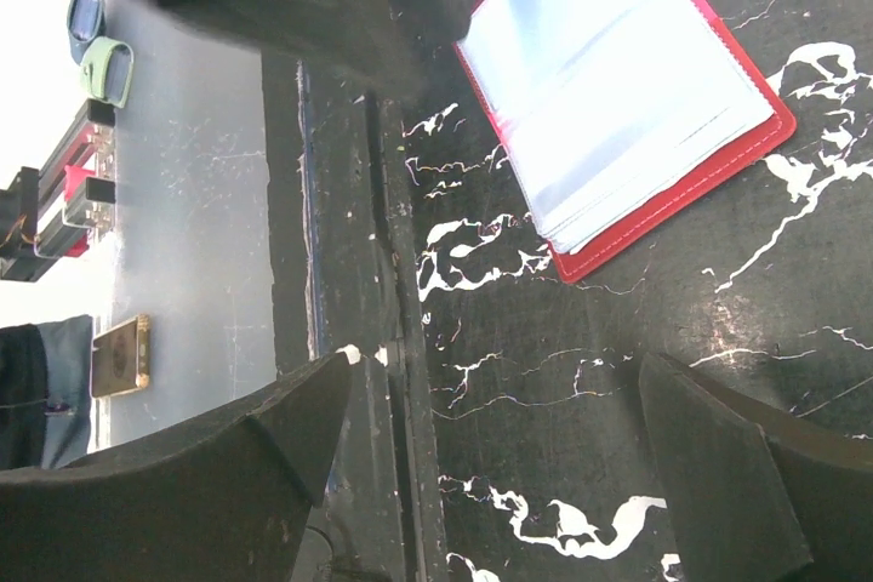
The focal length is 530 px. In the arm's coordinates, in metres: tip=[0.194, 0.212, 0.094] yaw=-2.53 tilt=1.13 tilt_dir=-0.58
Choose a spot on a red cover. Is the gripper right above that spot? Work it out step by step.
Red cover: pixel (772, 132)
Spot straight below the gripper: (618, 362)
Error right in the picture ≈ 0.065 m
Error up in the picture ≈ 0.077 m
Picture right, in the arm's axes = (cos(yaw), sin(yaw)) = (cos(-2.53), sin(-2.53)) = (-0.819, -0.574)
Picture up, in the arm's axes = (-sin(yaw), cos(yaw)) = (0.574, -0.819)
Move = error right * picture right + error up * picture up = 0.065 * (-0.819, -0.574) + 0.077 * (0.574, -0.819) = (-0.009, -0.100) m
Goal = tip + move = (0.194, 0.212) + (-0.009, -0.100) = (0.185, 0.112) m
Length of the move = sqrt((-0.009)^2 + (-0.100)^2) = 0.100 m
Lined up (within 0.02 m)? 0.100 >= 0.02, so no
